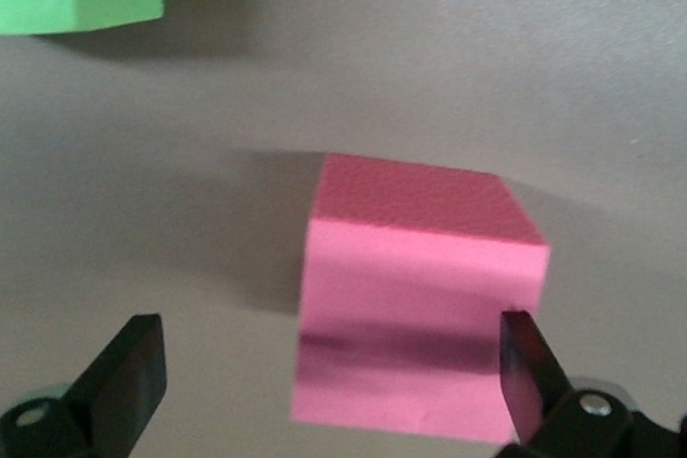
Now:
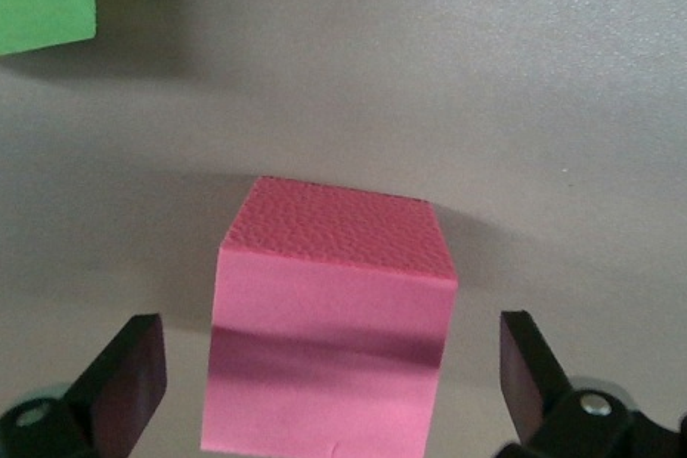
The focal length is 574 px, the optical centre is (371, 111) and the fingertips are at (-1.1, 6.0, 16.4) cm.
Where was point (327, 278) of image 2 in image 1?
[416, 246]
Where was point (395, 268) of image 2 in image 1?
[485, 234]
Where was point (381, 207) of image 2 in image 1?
[455, 181]
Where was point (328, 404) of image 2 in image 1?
[418, 372]
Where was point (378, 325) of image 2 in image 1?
[469, 292]
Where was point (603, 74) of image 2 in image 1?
[674, 42]
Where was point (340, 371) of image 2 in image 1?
[430, 340]
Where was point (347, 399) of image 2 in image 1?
[437, 368]
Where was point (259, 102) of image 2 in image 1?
[325, 80]
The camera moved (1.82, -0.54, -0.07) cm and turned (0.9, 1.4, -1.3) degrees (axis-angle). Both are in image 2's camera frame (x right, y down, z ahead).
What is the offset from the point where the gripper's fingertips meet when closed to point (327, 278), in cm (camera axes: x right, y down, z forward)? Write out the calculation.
Match in image 1: (416, 246)
Lens distortion: small
Without the rotation = (416, 246) rotated by (-0.9, -1.4, 1.3) degrees = (399, 256)
Parallax in x = 399 - 327 = 72 px
Pixels from centre = 399 - 371 = 28 px
Depth = (focal length · move right - pixels from centre · move ahead) / parallax = (574 · 1.82 - 28 · (-0.07)) / 72 = (1044.68 - (-1.96)) / 72 = 1046.64 / 72 = 14.5 cm
Right of the camera = (x - centre x) · depth / focal length = (327 - 371) · 14.5 / 574 = -1.1 cm
Down from the camera = (y - centre y) · depth / focal length = (278 - 111) · 14.5 / 574 = 4.2 cm
Offset = (right, down, depth) - fingertips = (-1.1, 4.2, 14.5) - (-1.1, 6.0, 16.4) = (0.0, -1.8, -1.9) cm
Would closing now pinch that exact spot? no
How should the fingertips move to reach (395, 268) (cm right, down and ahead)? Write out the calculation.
Match in image 1: (485, 234)
Lens distortion: small
Without the rotation = (485, 234) rotated by (-0.9, -1.4, 1.3) degrees = (468, 245)
Parallax in x = 468 - 395 = 73 px
Pixels from centre = 468 - 371 = 97 px
Depth = (focal length · move right - pixels from centre · move ahead) / parallax = (574 · 1.82 - 97 · (-0.07)) / 73 = (1044.68 - (-6.79)) / 73 = 1051.47 / 73 = 14.4 cm
Right of the camera = (x - centre x) · depth / focal length = (395 - 371) · 14.4 / 574 = 0.6 cm
Down from the camera = (y - centre y) · depth / focal length = (268 - 111) · 14.4 / 574 = 3.9 cm
Offset = (right, down, depth) - fingertips = (0.6, 3.9, 14.4) - (-1.1, 6.0, 16.4) = (1.7, -2.1, -2.0) cm
Would closing now pinch that exact spot? no
